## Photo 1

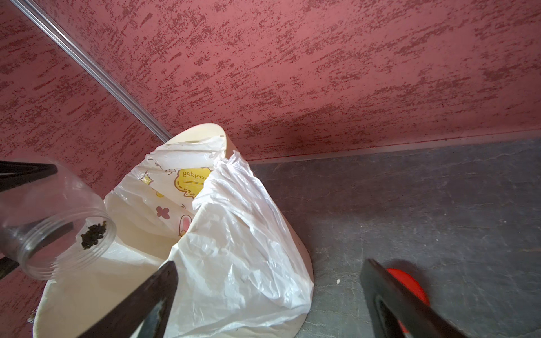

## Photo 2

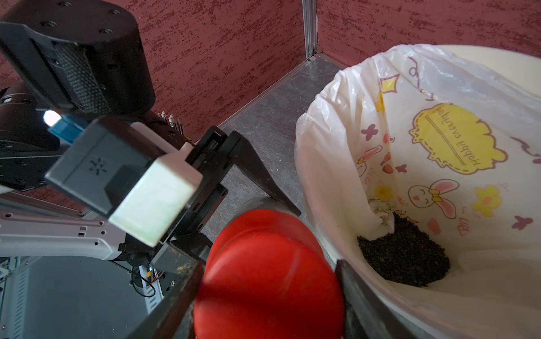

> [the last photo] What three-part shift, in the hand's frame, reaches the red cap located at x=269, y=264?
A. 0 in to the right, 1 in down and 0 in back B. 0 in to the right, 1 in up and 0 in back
B.
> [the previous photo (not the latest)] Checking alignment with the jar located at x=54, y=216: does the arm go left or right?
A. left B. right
A.
